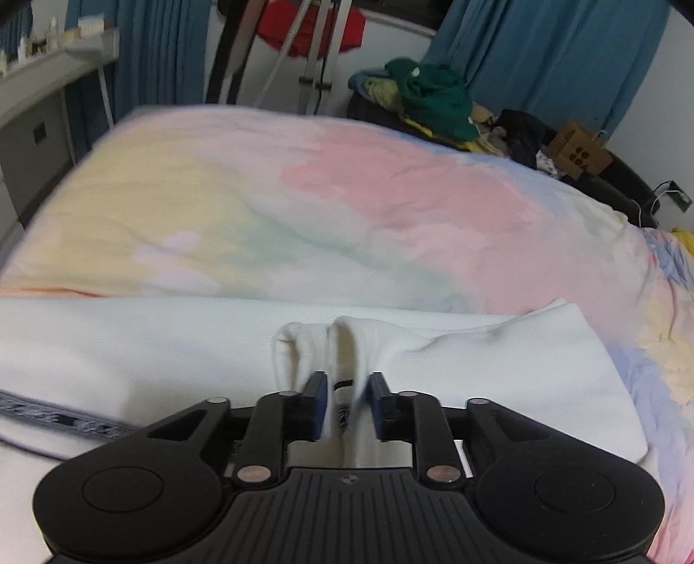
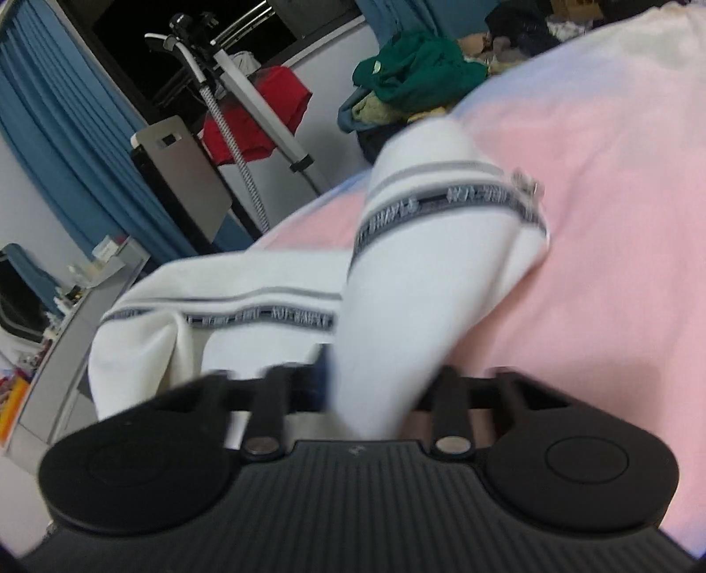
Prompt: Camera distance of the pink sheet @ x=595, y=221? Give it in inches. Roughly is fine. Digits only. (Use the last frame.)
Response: 6

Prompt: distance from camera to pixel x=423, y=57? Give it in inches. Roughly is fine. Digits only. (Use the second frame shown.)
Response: 39

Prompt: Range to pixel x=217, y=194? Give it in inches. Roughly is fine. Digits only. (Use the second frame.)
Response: 39

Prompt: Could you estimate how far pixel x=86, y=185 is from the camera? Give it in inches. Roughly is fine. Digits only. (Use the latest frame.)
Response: 51

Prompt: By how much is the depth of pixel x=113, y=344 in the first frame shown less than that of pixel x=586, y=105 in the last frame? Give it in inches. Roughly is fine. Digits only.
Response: 3

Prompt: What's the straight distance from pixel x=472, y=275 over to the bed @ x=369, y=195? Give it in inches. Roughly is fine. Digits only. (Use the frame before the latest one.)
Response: 6

